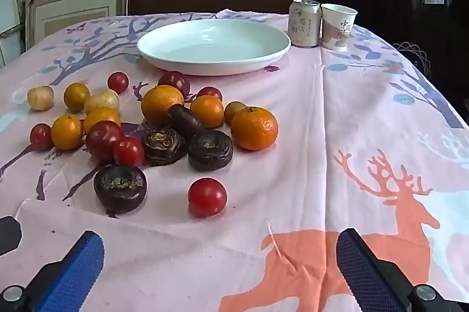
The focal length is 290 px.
The breadth of the small red tomato seen at x=208, y=196 is about 0.029 m.
Along the camera's viewing axis, the white plate seen at x=221, y=46 is 0.502 m out.
